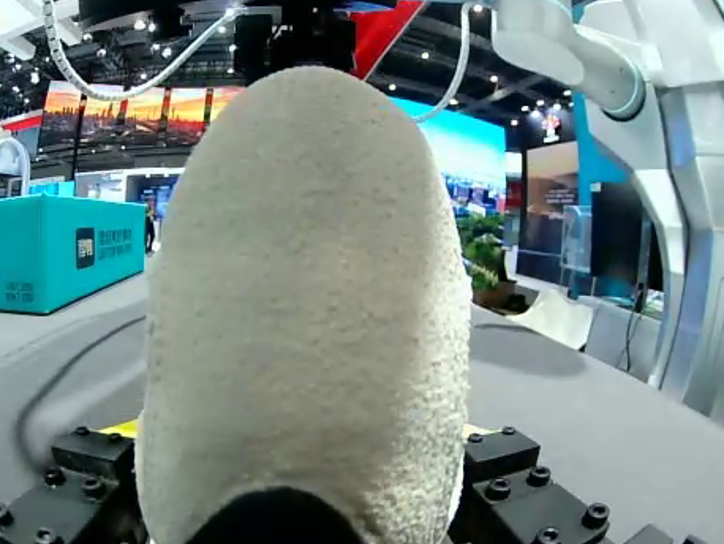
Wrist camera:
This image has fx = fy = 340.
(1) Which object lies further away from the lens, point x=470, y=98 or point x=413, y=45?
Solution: point x=470, y=98
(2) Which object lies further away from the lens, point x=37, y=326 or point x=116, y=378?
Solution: point x=37, y=326
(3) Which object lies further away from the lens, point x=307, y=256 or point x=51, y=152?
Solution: point x=51, y=152
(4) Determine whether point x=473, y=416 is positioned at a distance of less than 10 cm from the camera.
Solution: no
